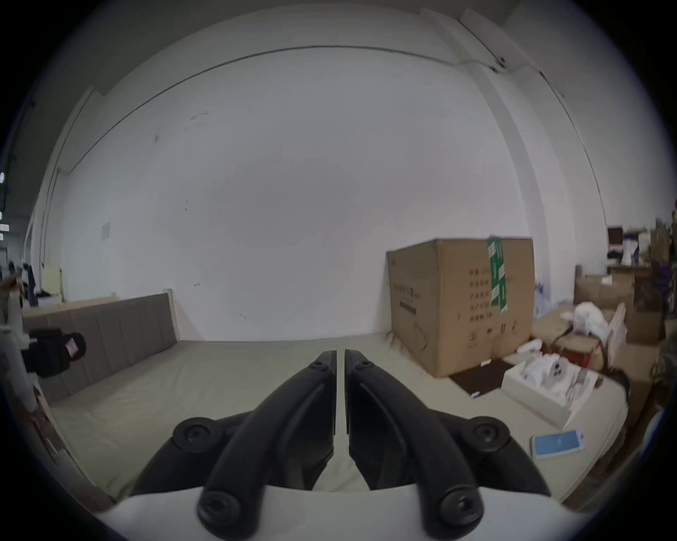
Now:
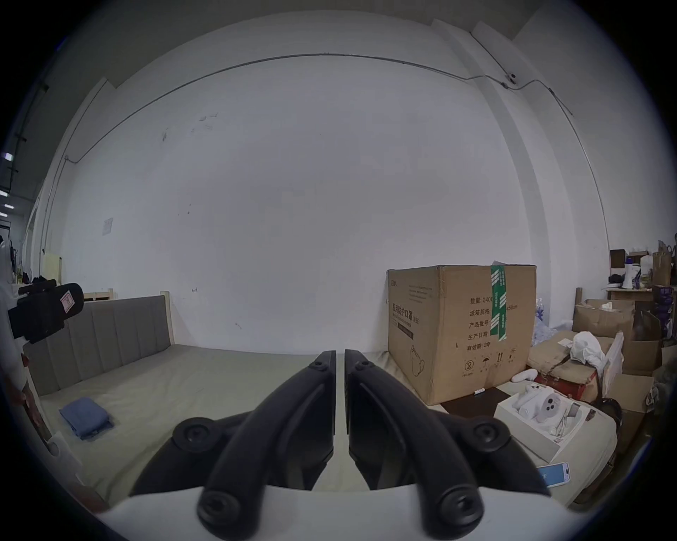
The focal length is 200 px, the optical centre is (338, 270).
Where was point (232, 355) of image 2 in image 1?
[239, 346]
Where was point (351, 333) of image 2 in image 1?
[354, 315]
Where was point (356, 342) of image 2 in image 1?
[359, 324]
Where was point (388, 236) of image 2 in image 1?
[385, 217]
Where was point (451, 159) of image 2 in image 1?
[442, 140]
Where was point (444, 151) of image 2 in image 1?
[435, 133]
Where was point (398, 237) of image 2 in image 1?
[394, 218]
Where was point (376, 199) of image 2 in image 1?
[371, 183]
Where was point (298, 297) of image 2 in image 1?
[299, 283]
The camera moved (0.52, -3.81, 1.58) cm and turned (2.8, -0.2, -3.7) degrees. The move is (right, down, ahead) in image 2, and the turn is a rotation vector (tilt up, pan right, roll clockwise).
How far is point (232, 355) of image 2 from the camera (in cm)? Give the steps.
In image 1: (239, 346)
Lens distortion: too large to triangulate
Estimated depth ≈ 101.6 cm
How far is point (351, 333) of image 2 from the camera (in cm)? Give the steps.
In image 1: (354, 315)
Lens distortion: small
With the camera's turn undone = (354, 315) rotated by (-2.8, 0.2, 3.7) degrees = (352, 326)
Shift in y = 326 - 333 = -7 px, too small to triangulate
Estimated depth ≈ 115.9 cm
